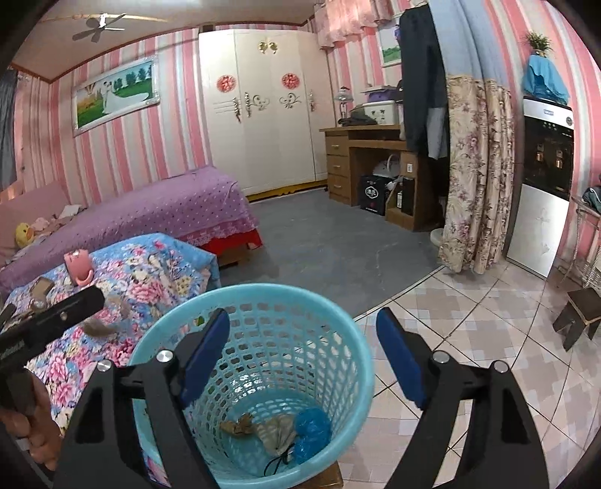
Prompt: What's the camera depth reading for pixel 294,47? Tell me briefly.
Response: Roughly 79.6in.

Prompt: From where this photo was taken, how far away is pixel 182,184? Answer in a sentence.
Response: Its depth is about 54.4in.

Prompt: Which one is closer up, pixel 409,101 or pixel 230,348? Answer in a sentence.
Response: That's pixel 230,348.

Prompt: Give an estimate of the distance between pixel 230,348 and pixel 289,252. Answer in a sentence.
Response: They're about 44.2in apart.

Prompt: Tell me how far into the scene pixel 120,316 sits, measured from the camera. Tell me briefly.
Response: 9.8in, roughly.

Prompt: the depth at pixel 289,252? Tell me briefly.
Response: About 56.5in from the camera.

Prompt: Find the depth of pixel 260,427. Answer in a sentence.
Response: It's roughly 11.6in from the lens.

